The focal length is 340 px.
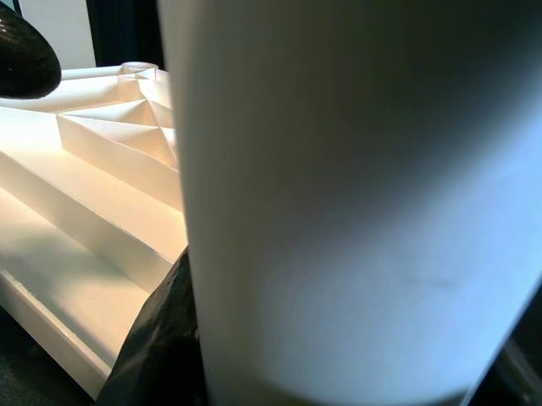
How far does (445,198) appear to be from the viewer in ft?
0.16

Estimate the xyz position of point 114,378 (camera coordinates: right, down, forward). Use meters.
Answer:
(-0.026, 0.030, 0.056)

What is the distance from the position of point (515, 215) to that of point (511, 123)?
0.55 inches

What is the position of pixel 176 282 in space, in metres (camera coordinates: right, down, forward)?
(-0.018, 0.017, 0.067)

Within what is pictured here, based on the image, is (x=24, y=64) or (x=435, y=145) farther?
(x=24, y=64)

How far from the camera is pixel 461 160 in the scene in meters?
0.05

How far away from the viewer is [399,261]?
0.05 meters

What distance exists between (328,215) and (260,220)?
0.01 metres

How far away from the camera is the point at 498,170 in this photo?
0.05m

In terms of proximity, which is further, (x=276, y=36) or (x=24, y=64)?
(x=24, y=64)

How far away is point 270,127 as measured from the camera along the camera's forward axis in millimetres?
48

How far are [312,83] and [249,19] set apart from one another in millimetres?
12

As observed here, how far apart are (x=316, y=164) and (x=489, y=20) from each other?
0.03 m

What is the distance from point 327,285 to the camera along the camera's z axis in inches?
2.12

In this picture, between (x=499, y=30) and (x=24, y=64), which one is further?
(x=24, y=64)

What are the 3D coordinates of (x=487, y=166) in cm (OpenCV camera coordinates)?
(3.0, -0.5, 4.7)

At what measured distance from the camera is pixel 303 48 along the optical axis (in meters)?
0.04

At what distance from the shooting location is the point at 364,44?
4.3cm

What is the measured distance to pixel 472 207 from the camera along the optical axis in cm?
4.9
